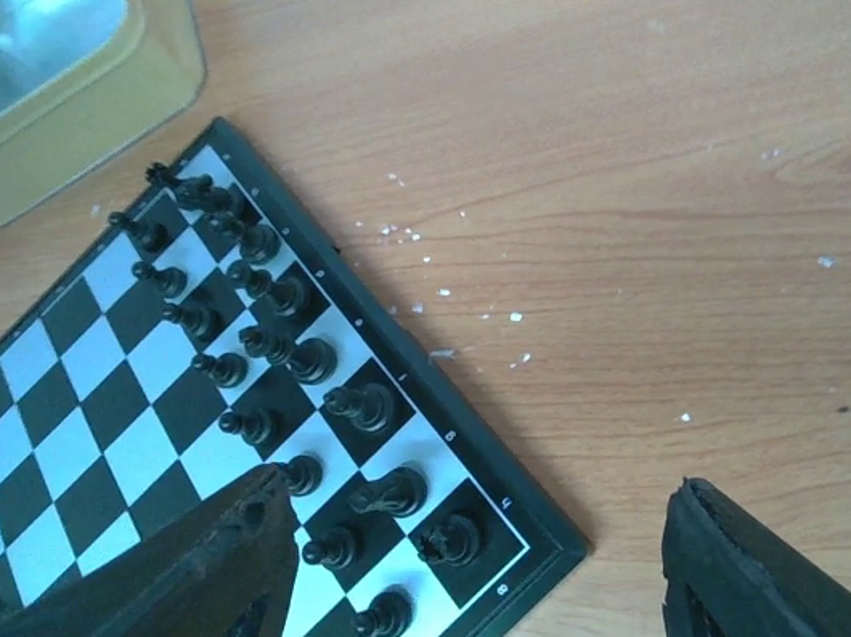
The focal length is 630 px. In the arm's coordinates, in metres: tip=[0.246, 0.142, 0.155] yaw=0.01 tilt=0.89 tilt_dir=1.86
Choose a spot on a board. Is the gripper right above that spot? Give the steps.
Board: at (97, 442)
Where the gripper would land: (621, 510)
Gap right in the picture ≈ -0.234 m
Gap up in the picture ≈ 0.030 m
Picture right, in the arm's axes = (cos(yaw), sin(yaw)) = (cos(0.01), sin(0.01)) = (1.000, 0.010)
Picture up, in the arm's axes = (-sin(yaw), cos(yaw)) = (-0.010, 1.000)
Move = gap right · picture right + gap up · picture up = -0.234 · (1.000, 0.010) + 0.030 · (-0.010, 1.000) = (-0.234, 0.028) m
Target = tip + move = (0.246, 0.142) + (-0.234, 0.028) = (0.012, 0.170) m
Distance to move = √((-0.234)² + 0.028²) = 0.236 m
Lined up (within 0.02 m)? 0.236 ≥ 0.02, so no
